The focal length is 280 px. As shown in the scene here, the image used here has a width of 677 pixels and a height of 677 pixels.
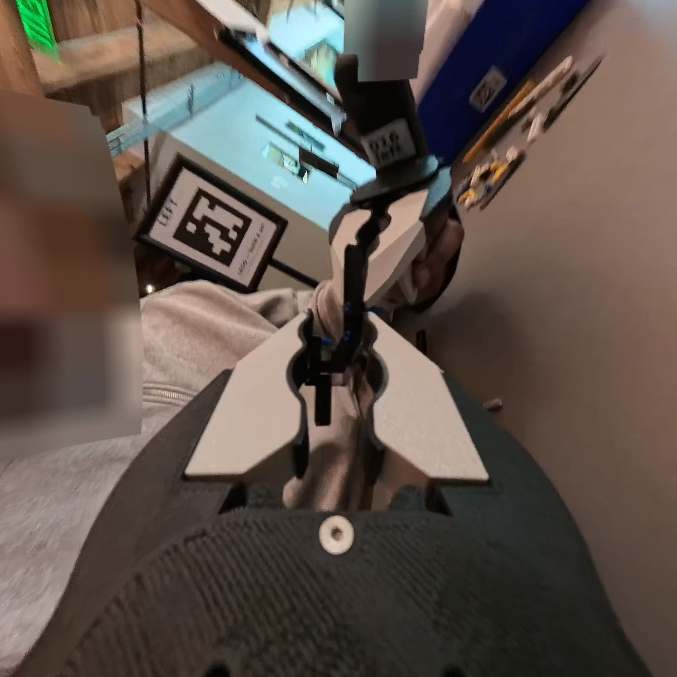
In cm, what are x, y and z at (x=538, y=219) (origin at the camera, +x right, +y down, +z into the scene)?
(17.5, -10.4, 24.8)

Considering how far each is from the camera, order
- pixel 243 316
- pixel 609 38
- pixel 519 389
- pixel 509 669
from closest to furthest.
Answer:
pixel 509 669, pixel 519 389, pixel 609 38, pixel 243 316

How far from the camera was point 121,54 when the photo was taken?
2937 millimetres

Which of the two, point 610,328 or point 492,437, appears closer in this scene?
point 492,437

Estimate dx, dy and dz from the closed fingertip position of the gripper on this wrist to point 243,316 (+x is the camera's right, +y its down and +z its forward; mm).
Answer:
(-149, -21, 292)

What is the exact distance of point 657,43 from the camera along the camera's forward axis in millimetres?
218

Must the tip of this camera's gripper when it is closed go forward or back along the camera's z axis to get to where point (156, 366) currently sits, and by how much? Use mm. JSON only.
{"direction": "forward", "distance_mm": 211}

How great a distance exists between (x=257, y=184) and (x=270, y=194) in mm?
219

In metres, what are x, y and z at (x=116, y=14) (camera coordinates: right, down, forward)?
(-2.298, -3.350, 2.941)

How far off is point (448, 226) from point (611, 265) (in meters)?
0.105

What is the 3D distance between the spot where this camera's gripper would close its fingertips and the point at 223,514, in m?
0.112

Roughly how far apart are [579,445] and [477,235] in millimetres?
246

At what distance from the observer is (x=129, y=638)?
39mm

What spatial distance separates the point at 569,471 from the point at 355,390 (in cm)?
30.8

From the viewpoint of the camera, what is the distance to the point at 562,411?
0.164 metres

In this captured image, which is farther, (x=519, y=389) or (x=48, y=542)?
(x=48, y=542)

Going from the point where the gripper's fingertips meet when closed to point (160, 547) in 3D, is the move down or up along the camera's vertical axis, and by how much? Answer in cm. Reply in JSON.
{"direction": "down", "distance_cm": 5.2}

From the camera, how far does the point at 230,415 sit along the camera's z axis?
0.077 m

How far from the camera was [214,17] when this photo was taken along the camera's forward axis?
1.402 metres

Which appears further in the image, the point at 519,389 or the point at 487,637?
the point at 519,389

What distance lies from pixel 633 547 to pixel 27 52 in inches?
135.93

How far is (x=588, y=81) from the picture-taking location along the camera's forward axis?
26.9 cm

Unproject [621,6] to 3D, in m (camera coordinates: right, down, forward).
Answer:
(0.272, -0.319, 0.273)

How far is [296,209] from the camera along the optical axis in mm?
4242

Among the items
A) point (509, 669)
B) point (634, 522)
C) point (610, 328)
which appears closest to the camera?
point (509, 669)

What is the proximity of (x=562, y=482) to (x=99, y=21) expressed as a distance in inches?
191.37

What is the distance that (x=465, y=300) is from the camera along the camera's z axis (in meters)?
0.289
